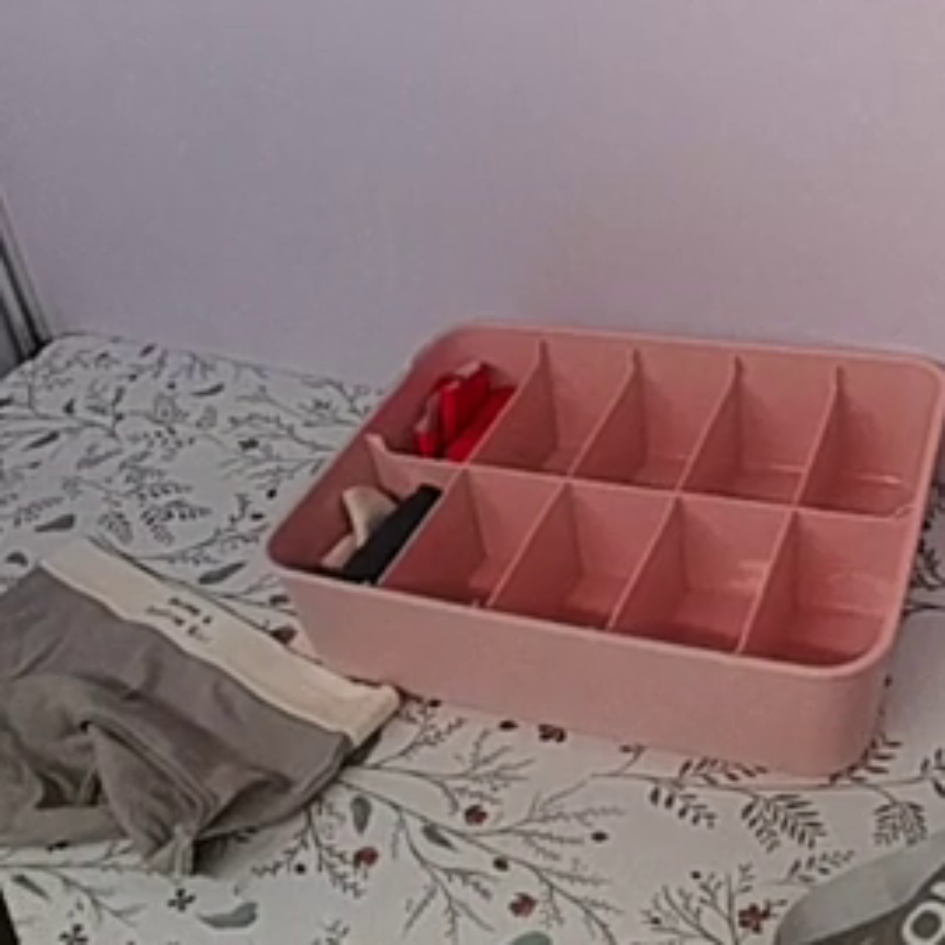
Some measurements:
Q: Could you tell me the width of the pink divided tray seen at (663, 558)? Tell me briefly.
A: Just about 30.3 centimeters.
Q: Find the distance between the pink divided tray seen at (663, 558) and the camera. Answer in a sentence.
A: Its depth is about 56.5 centimeters.
